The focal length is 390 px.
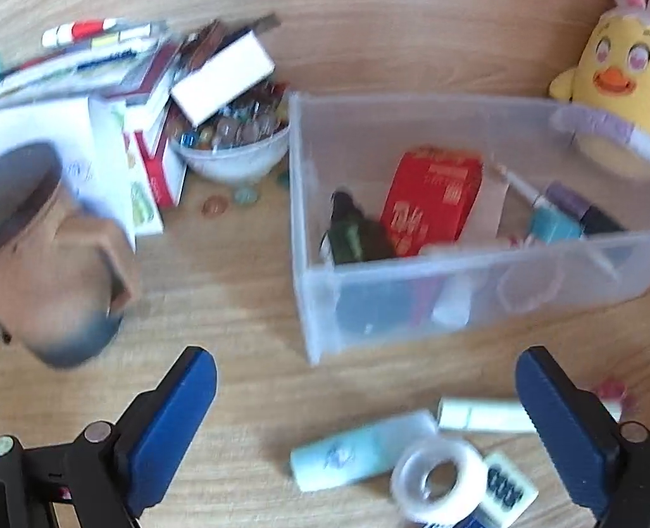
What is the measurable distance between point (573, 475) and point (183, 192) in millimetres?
328

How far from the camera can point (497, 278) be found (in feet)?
0.568

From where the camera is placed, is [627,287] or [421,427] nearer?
[421,427]

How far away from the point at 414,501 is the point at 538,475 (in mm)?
77

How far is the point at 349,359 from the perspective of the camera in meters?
0.215

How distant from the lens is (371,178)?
1.023 feet

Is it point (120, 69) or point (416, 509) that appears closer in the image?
point (416, 509)

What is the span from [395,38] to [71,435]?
1.319 feet

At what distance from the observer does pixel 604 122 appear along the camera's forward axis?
0.827 feet

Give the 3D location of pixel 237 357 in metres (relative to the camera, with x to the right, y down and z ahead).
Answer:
(-0.052, 0.054, 0.219)

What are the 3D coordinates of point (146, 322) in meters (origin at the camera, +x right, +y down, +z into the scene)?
(-0.118, 0.039, 0.235)

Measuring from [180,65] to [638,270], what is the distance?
371mm

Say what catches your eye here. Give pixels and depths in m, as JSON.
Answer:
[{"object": "yellow bunny-eared plush", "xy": [639, 88], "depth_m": 0.229}, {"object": "dark green bottle", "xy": [354, 233], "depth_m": 0.228}, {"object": "white tape roll", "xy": [440, 477], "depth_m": 0.166}, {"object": "brown mug", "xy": [31, 252], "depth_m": 0.150}, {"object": "white stick", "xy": [487, 417], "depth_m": 0.173}, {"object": "pale green tube", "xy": [354, 452], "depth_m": 0.168}]

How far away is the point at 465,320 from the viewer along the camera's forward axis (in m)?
0.208

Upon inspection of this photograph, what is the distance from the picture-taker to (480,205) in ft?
0.876

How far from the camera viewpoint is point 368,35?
30.8 cm

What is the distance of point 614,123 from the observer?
24.6 cm

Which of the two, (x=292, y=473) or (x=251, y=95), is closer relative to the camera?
(x=292, y=473)
